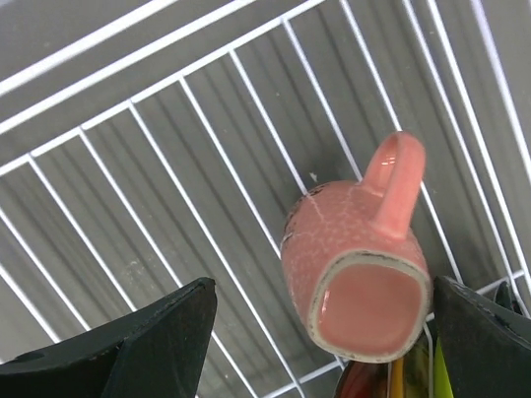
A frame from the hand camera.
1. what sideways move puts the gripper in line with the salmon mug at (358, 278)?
1.2 cm to the right
